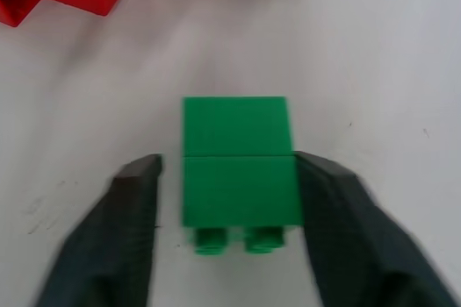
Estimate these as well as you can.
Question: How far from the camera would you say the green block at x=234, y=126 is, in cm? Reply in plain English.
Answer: The depth of the green block at x=234, y=126 is 10.4 centimeters.

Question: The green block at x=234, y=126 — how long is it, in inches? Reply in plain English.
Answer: End to end, the green block at x=234, y=126 spans about 1.2 inches.

